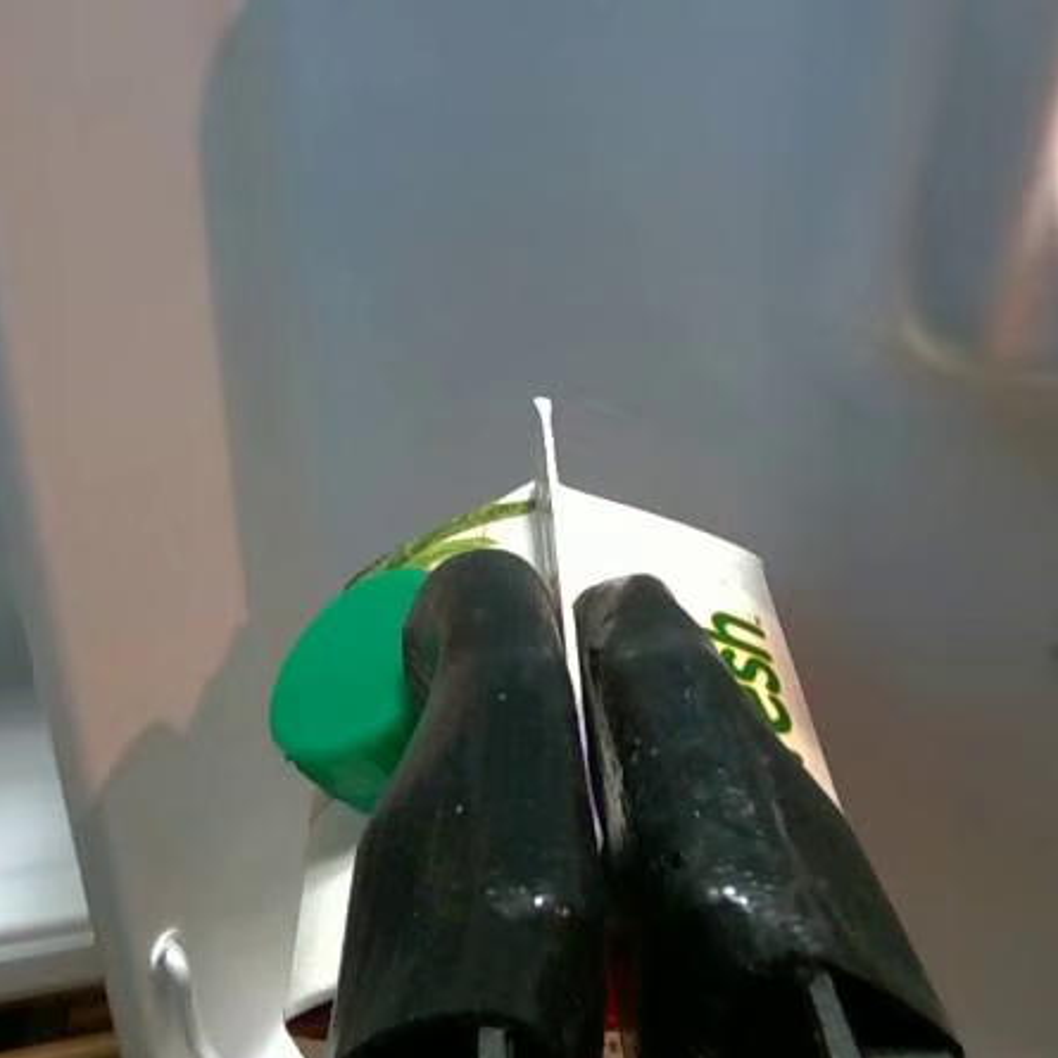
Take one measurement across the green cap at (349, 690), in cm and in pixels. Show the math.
Real size ≈ 2.7 cm
Endpoints: (312, 781), (402, 564)
Size in the image = √((402 − 312)² + (781 − 564)²) = 235 px
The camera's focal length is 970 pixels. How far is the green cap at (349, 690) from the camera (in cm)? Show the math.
Depth = focal length × real size ÷ size in the image = 970 × 2.7 ÷ 235 = 11.1 cm
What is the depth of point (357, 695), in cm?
10.5
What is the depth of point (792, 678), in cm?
12.9
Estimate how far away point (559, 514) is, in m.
0.117
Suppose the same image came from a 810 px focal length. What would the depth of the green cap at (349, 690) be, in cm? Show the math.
Depth = focal length × real size ÷ size in the image = 810 × 2.7 ÷ 235 = 9.3 cm
